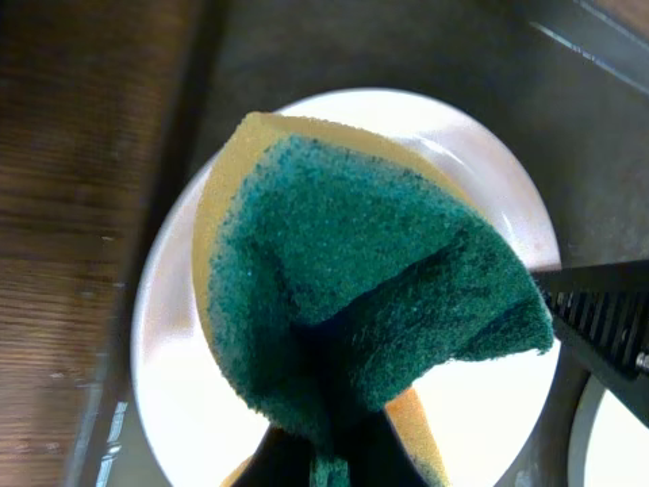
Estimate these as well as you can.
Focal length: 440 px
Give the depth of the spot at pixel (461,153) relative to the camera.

8.0 inches

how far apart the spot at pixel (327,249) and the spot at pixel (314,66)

5.2 inches

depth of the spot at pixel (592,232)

9.5 inches

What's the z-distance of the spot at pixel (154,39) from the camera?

6.3 inches

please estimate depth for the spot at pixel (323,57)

7.2 inches

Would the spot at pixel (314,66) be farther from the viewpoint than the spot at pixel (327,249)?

yes

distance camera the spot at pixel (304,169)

2.5 inches

